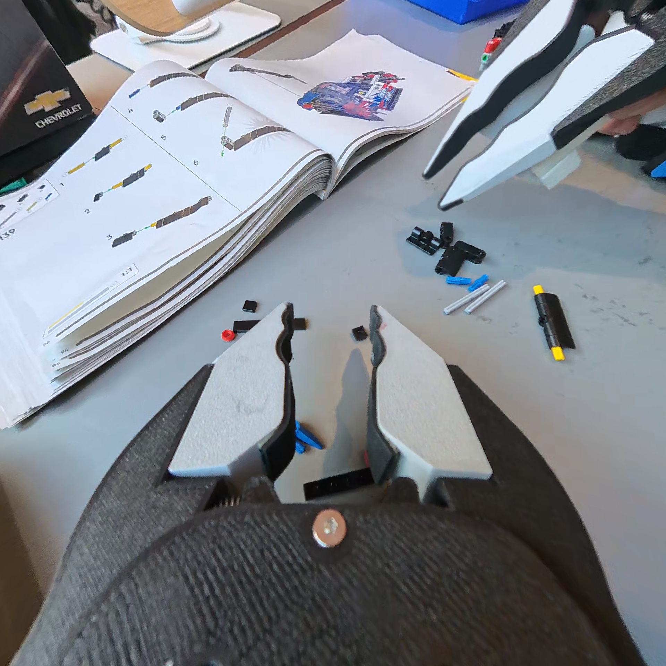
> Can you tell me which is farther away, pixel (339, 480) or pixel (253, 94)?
Pixel (253, 94) sits farther back.
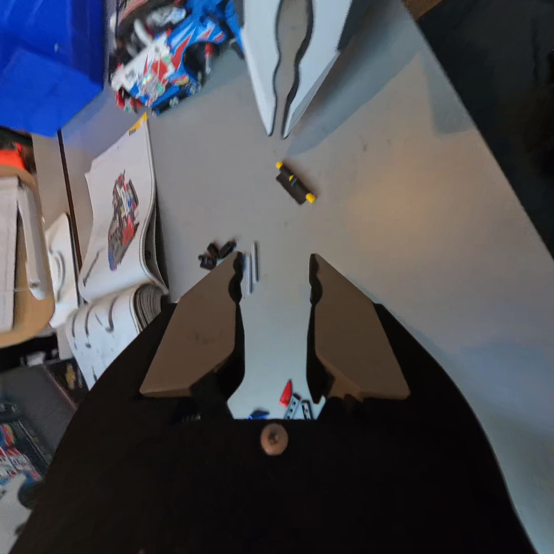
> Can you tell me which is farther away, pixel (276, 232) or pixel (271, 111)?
Pixel (276, 232) sits farther back.
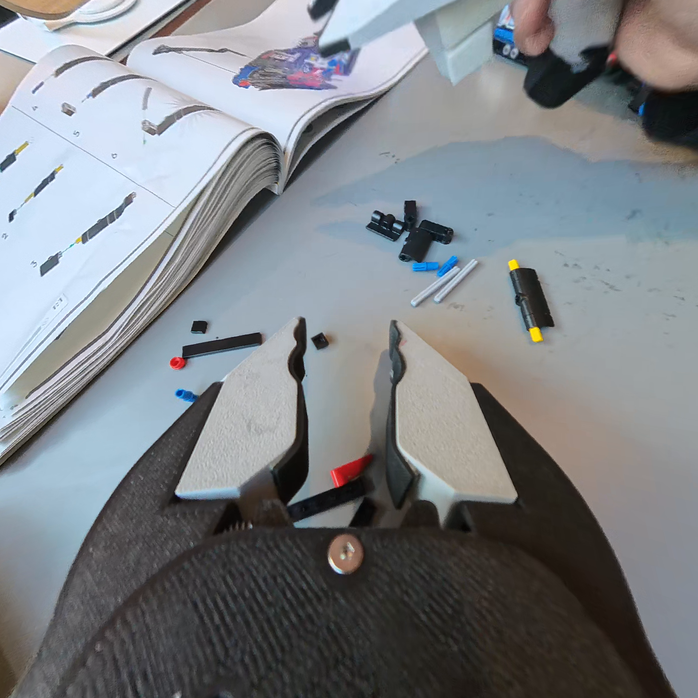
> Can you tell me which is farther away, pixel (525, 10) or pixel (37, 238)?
Pixel (37, 238) sits farther back.
